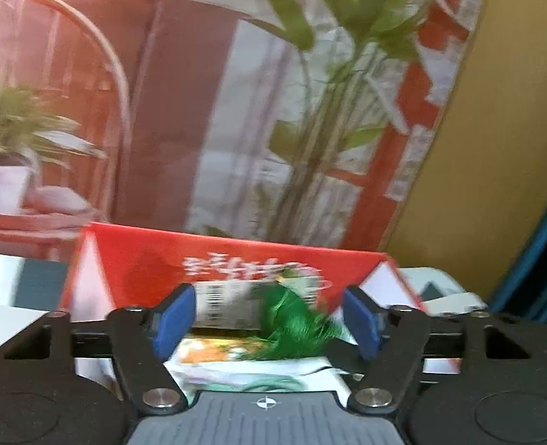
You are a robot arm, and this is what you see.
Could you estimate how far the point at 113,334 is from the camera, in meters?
The camera is 0.085 meters from the point at 113,334.
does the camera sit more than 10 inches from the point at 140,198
yes
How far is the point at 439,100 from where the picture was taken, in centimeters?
The camera is 56.0 centimeters from the point at 439,100.
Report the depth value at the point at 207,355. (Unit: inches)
11.5 inches from the camera.
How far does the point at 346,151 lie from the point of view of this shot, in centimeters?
Roughly 56.6 centimeters.
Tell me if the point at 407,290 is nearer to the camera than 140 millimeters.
no
